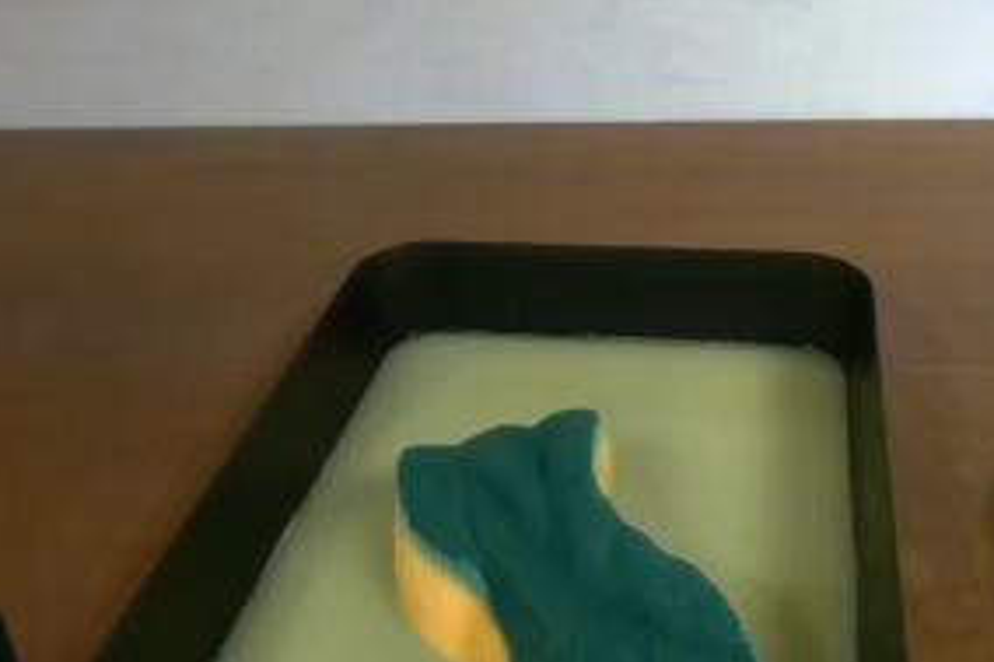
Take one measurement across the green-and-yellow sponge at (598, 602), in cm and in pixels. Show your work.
Physical size ≈ 6.8 cm
Opposite edges: (453, 659), (691, 566)
Size in the image = √((691 − 453)² + (659 − 566)²) = 256 px
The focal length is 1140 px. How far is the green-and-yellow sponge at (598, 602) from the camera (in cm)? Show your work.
Depth = focal length × physical size / size in the image = 1140 × 6.8 / 256 = 30.3 cm
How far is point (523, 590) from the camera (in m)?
0.288
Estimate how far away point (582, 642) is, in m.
0.272
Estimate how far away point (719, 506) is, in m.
0.353
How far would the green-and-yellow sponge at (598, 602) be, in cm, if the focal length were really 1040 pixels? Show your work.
Depth = focal length × physical size / size in the image = 1040 × 6.8 / 256 = 27.6 cm
